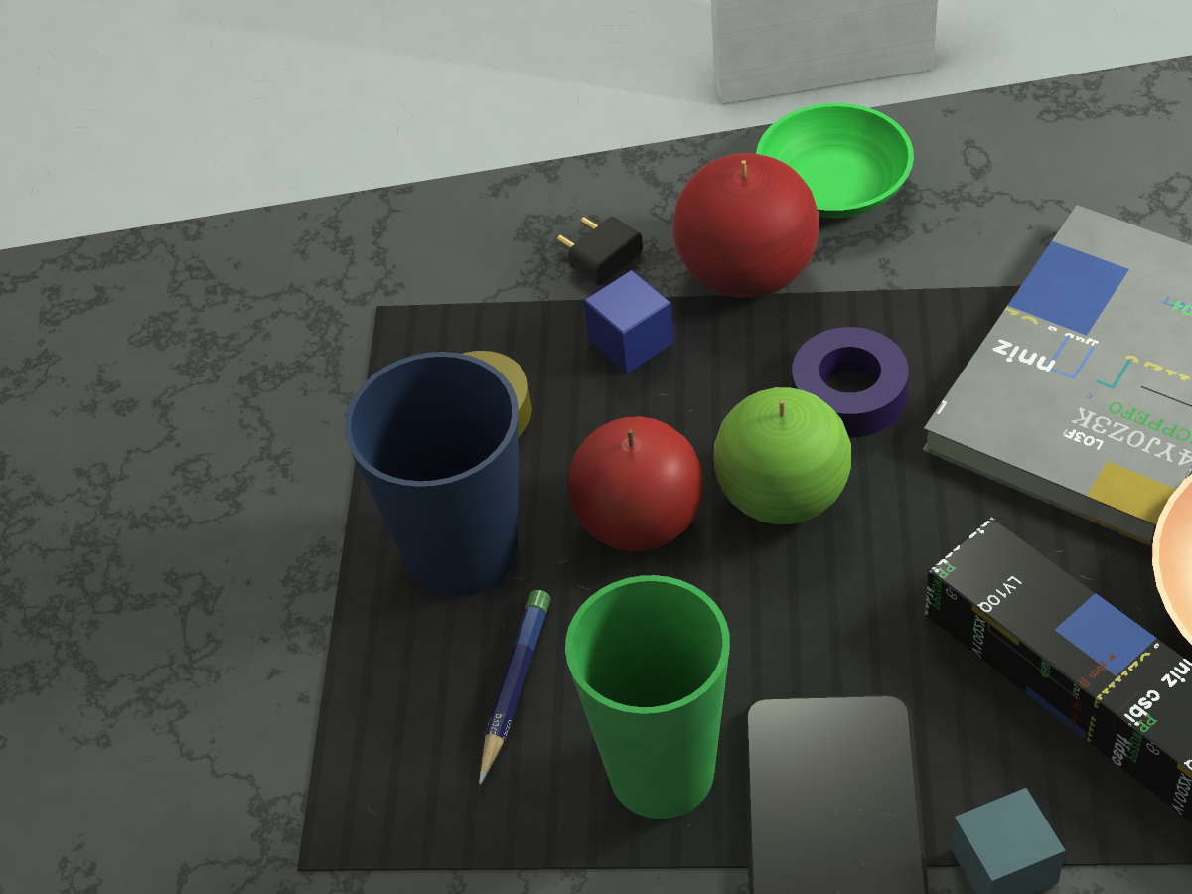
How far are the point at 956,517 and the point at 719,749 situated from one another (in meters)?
0.176

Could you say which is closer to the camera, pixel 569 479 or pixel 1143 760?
pixel 1143 760

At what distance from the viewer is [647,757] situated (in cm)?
83.7

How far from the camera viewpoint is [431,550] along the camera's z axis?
94.0cm

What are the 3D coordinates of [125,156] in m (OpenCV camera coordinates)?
(-0.617, -0.381, 2.594)

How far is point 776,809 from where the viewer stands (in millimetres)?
880

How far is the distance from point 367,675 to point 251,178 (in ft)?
5.549

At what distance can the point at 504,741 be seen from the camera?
918mm

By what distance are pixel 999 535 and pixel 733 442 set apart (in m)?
0.134

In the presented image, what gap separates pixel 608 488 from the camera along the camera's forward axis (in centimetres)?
94.4

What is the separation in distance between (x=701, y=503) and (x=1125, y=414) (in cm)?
21.7

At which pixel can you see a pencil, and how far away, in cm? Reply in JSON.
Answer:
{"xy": [514, 677], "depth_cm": 93.3}

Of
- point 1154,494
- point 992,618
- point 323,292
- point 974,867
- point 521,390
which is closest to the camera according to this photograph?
point 974,867

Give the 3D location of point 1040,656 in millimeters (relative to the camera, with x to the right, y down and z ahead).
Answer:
(199, 94, 886)

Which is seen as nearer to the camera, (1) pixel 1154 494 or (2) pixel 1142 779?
(2) pixel 1142 779

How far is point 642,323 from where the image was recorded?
104.1cm

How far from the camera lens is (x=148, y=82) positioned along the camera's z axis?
268.5cm

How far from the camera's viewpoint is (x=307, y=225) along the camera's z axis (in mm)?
1156
